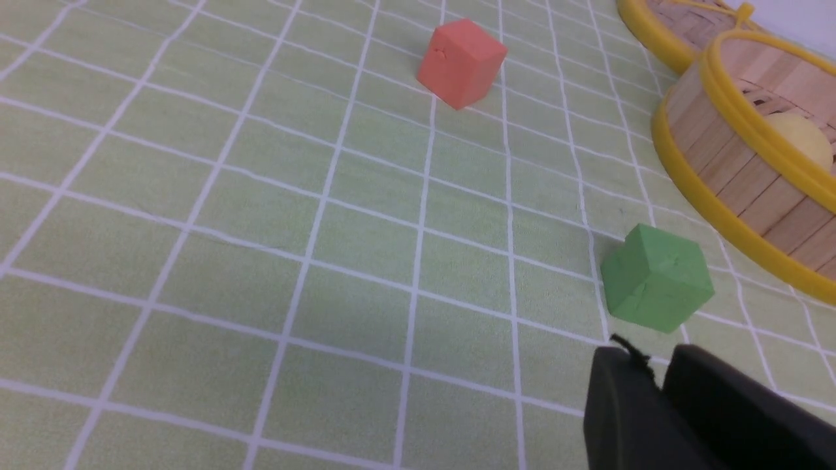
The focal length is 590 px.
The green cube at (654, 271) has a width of 0.053 metres.
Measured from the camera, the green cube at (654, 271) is 0.271 metres away.
